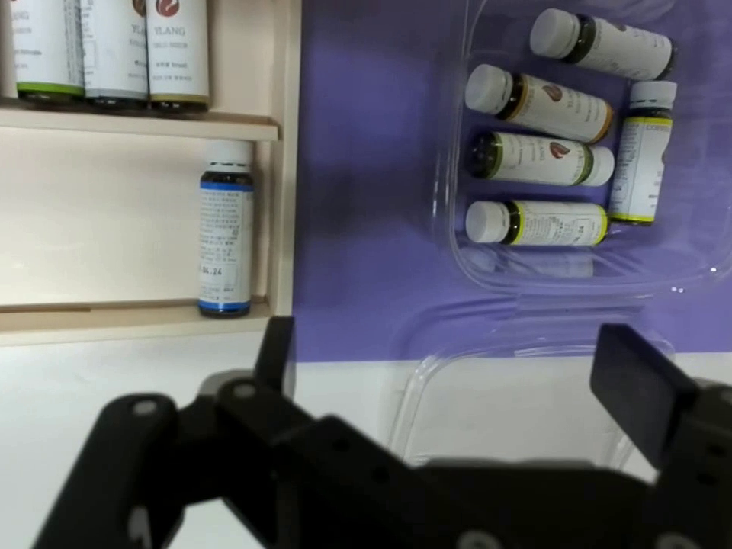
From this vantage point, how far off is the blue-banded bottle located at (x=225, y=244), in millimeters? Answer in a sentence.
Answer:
Measured from the camera, the blue-banded bottle located at (x=225, y=244) is 243 millimeters away.
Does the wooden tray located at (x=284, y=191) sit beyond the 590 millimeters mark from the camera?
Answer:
no
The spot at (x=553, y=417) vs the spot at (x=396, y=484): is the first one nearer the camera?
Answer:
no
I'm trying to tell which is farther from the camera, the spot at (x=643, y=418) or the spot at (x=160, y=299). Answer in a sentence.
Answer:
Measured from the camera, the farther of the spot at (x=643, y=418) and the spot at (x=160, y=299) is the spot at (x=160, y=299).
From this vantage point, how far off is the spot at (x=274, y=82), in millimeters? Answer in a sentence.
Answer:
In this image, the depth of the spot at (x=274, y=82) is roughly 253 millimeters.
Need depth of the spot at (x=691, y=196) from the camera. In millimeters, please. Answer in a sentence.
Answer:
In camera coordinates, the spot at (x=691, y=196) has a depth of 361 millimeters.
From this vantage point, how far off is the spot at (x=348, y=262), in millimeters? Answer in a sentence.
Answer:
The distance between the lens and the spot at (x=348, y=262) is 290 millimeters.
